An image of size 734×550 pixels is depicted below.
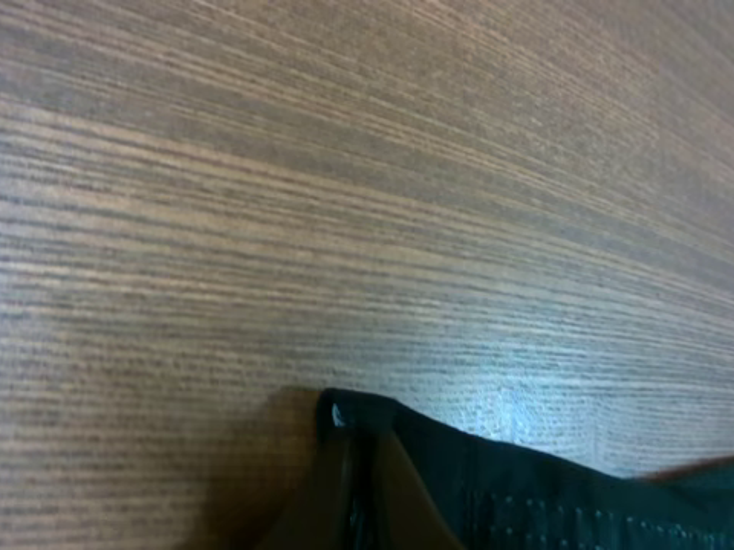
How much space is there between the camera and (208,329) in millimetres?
97

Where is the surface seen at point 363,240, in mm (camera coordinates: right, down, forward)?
(-1, -8, 120)

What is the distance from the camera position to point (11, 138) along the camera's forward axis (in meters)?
0.085

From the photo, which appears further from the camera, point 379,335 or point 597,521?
point 597,521

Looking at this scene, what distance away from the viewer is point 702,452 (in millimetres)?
182

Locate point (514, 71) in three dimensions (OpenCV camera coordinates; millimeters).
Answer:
(49, -68, 164)

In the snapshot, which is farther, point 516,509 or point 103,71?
point 516,509

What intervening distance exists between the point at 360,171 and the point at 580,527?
0.117m

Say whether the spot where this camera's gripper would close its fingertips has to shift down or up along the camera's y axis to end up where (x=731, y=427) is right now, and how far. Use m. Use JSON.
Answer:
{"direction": "down", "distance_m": 0.027}

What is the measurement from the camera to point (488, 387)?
0.132 meters

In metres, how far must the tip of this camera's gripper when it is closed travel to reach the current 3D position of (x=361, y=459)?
0.009

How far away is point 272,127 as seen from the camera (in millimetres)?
113

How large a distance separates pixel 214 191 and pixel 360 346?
46 millimetres

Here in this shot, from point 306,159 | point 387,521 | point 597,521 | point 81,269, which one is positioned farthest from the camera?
point 597,521

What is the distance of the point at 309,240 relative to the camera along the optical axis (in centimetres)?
11.2

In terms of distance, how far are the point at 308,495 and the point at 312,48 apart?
0.103 metres

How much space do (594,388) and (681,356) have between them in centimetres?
5.7

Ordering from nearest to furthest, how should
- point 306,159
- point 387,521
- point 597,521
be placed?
point 387,521 → point 306,159 → point 597,521

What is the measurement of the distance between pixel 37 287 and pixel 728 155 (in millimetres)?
293

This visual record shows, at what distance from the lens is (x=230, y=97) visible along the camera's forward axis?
108mm

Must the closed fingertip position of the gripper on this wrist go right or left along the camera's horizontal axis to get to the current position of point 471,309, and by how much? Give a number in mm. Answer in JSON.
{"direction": "right", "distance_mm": 29}

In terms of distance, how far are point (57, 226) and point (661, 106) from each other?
0.234 metres

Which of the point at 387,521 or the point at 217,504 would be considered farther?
the point at 217,504

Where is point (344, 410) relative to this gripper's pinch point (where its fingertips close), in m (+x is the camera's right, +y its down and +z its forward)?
(-0.004, -0.004, 0.013)

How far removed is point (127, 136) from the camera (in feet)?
0.314

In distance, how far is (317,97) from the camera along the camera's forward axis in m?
0.121

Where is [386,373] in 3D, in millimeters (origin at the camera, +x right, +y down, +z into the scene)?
(4, 23, 116)
